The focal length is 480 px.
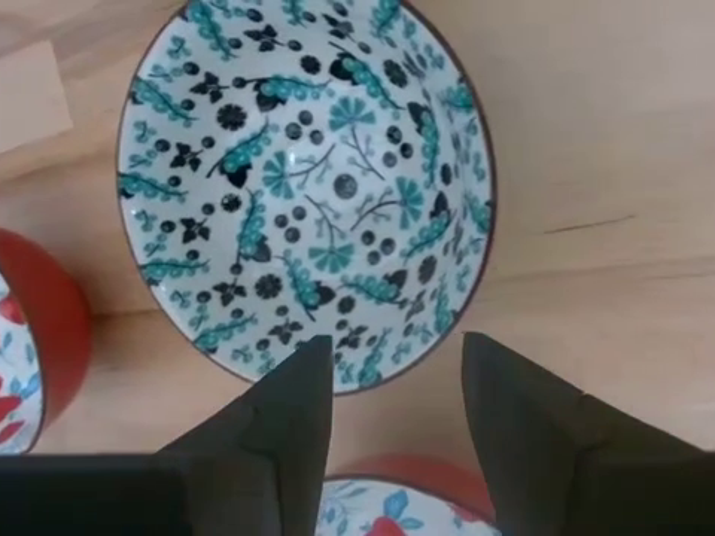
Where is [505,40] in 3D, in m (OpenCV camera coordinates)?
(0.049, -0.075, 0.158)

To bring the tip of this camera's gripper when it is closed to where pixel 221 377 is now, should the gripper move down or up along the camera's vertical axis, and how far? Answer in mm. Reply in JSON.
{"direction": "down", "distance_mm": 34}

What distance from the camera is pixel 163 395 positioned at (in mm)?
251

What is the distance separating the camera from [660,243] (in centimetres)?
15.4

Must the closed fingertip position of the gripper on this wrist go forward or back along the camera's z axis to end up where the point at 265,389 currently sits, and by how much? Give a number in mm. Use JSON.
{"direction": "back", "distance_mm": 34}

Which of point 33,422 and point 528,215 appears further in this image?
point 33,422

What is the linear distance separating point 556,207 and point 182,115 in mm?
129

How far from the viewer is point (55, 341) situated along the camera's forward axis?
0.203 m

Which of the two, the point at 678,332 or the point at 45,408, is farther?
the point at 45,408

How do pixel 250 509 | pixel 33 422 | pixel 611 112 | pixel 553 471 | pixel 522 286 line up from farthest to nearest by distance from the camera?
pixel 33 422 > pixel 522 286 > pixel 611 112 > pixel 553 471 > pixel 250 509

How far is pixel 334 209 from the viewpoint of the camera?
182 millimetres

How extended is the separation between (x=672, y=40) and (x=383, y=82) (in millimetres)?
87

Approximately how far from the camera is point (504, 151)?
0.165 meters

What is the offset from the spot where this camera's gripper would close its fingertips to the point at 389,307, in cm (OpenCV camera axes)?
(0.1, -0.6, 5.5)

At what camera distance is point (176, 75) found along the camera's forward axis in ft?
0.493

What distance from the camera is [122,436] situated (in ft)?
0.889

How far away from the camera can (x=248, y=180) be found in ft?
0.605

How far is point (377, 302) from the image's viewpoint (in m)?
0.169

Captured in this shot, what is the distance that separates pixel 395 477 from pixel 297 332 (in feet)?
0.189

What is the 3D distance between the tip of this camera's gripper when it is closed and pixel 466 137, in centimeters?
5.5

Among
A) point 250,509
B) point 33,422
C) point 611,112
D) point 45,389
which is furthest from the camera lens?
point 33,422

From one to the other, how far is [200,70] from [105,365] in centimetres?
18.2

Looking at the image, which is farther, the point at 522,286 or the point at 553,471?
the point at 522,286

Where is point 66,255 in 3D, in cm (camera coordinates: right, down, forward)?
(-15.4, -0.7, 25.3)

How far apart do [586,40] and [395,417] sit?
0.154 metres

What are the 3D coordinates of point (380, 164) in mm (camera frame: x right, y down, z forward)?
(8, -37, 172)
